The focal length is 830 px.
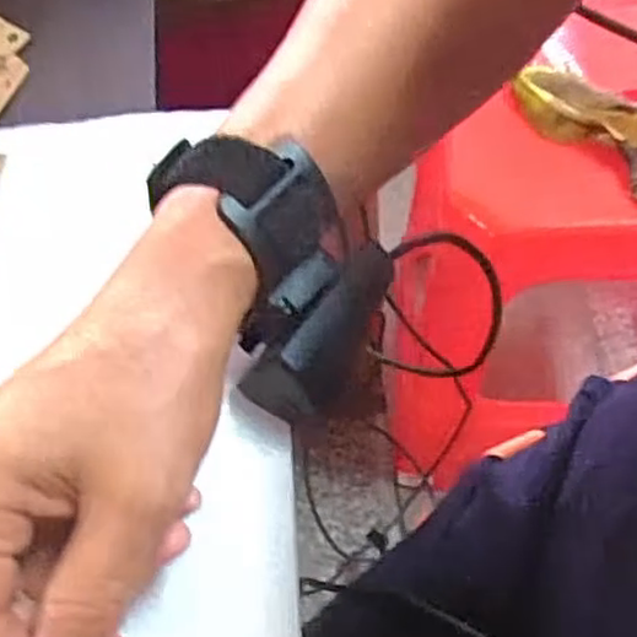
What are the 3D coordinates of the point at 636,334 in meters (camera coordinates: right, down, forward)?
(0.425, 0.025, 1.119)

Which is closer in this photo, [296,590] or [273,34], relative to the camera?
[296,590]

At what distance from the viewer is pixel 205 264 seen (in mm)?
239

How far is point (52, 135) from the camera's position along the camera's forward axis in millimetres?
364

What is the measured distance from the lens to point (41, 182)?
35.2 centimetres

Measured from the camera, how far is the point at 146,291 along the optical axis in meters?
0.234

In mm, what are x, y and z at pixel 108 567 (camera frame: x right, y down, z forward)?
(-56, 67, 214)

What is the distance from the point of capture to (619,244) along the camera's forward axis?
0.664 metres

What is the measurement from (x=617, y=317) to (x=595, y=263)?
0.481 metres

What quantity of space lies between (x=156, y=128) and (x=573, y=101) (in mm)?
435

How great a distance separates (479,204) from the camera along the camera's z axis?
0.697 metres

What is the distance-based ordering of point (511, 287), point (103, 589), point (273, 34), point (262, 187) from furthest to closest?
point (511, 287) → point (273, 34) → point (262, 187) → point (103, 589)

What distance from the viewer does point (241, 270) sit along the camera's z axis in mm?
246

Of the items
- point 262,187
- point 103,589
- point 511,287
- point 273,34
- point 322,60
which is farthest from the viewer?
point 511,287

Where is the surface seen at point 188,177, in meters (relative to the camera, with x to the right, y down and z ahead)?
(-0.040, -0.042, 0.258)

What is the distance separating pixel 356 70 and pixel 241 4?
9.68 inches

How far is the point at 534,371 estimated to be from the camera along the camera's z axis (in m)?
1.136

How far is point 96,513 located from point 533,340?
3.236 feet

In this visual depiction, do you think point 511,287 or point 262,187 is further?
point 511,287

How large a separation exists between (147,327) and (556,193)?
521mm

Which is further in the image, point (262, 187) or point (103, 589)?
point (262, 187)

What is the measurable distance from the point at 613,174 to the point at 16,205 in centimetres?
49.4

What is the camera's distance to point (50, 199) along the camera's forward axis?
0.346 metres
